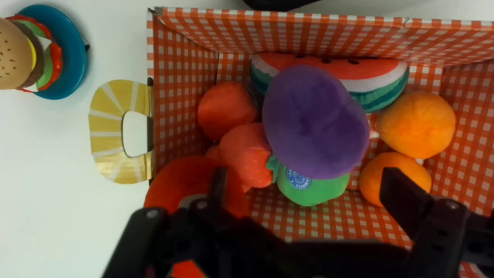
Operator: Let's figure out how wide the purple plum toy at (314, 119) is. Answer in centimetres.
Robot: 7.8
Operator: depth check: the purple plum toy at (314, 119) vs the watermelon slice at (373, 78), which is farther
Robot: watermelon slice
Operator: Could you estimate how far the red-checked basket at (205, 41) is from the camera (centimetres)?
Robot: 23.1
